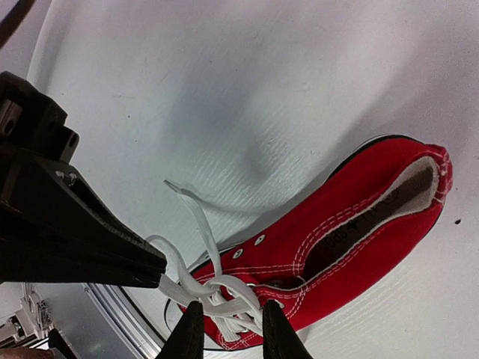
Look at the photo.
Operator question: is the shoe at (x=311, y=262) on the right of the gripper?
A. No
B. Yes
B
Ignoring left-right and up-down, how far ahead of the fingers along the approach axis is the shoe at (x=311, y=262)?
1.0 in
